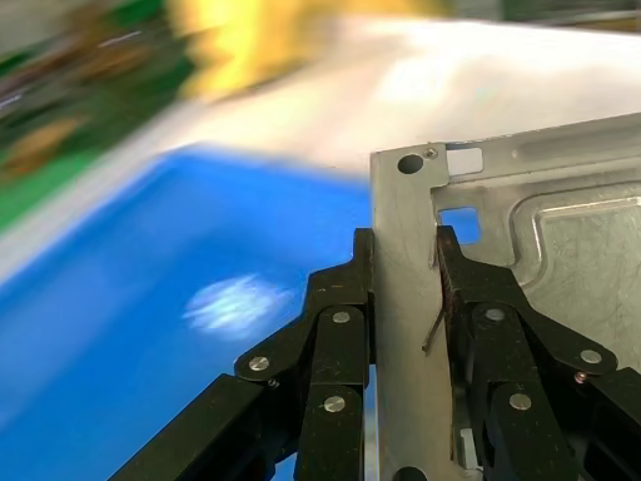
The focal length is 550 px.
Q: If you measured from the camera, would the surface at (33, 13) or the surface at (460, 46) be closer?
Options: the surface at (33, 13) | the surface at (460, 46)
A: the surface at (460, 46)
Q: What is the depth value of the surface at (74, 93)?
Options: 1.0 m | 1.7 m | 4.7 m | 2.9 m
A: 2.9 m
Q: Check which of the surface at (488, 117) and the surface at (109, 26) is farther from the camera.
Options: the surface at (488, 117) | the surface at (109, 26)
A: the surface at (109, 26)
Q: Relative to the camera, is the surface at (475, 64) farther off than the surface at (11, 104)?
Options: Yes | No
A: No
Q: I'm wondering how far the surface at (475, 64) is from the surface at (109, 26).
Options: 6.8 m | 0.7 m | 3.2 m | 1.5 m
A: 3.2 m
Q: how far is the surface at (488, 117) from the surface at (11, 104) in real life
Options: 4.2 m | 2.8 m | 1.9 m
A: 2.8 m
